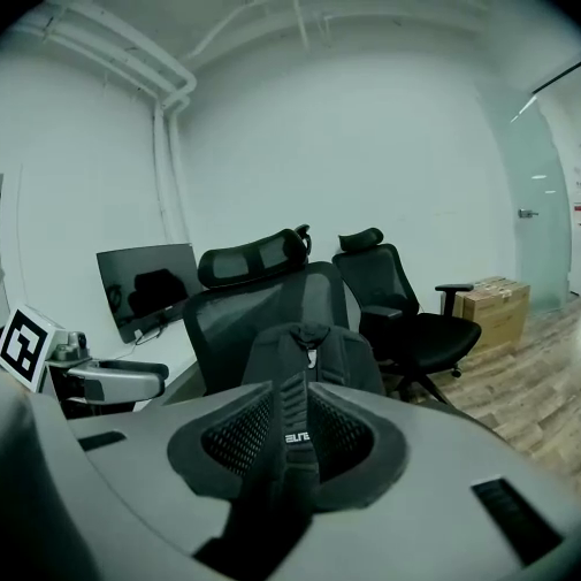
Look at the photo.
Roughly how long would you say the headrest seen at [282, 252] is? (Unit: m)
about 0.380 meters
